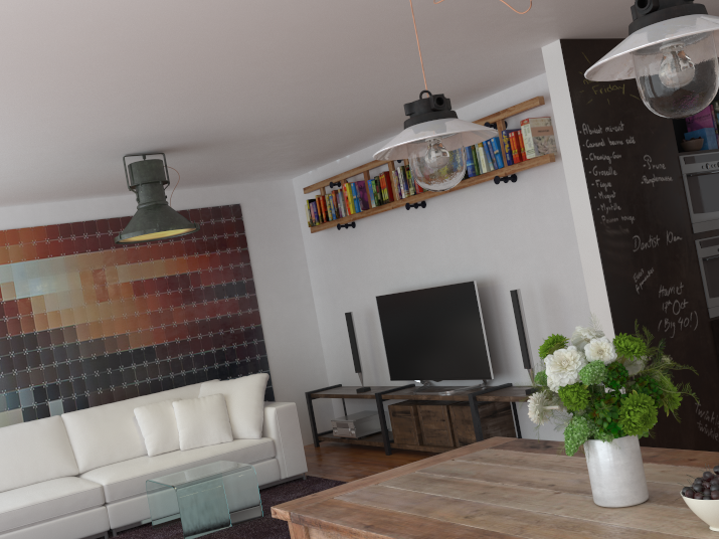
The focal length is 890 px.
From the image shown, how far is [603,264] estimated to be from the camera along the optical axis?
16.1 ft

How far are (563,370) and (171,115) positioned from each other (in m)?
3.36

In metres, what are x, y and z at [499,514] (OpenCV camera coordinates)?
(0.36, 0.63, 2.31)

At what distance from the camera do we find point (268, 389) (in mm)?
8150

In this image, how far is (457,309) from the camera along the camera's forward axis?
650cm

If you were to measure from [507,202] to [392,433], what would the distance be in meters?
2.43

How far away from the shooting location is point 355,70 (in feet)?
15.6

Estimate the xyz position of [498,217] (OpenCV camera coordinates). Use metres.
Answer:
(0.97, -0.36, 6.30)

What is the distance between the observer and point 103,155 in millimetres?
5719

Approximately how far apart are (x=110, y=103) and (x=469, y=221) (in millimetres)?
2991

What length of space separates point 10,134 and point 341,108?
203 cm

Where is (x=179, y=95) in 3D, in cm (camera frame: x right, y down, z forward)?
(-93, -90, 455)

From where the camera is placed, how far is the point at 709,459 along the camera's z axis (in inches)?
99.2

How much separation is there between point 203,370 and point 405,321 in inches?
77.5

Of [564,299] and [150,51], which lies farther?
[564,299]

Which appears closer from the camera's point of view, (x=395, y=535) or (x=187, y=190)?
(x=395, y=535)

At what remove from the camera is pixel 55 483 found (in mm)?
5972

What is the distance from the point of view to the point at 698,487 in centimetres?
191

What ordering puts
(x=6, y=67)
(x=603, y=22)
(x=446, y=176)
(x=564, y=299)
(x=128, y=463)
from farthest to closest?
1. (x=128, y=463)
2. (x=564, y=299)
3. (x=603, y=22)
4. (x=6, y=67)
5. (x=446, y=176)

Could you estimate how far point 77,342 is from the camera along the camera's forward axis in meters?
7.23

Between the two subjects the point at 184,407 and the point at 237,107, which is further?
the point at 184,407

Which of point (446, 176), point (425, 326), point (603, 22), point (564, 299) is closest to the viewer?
point (446, 176)

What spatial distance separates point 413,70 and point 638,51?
315cm
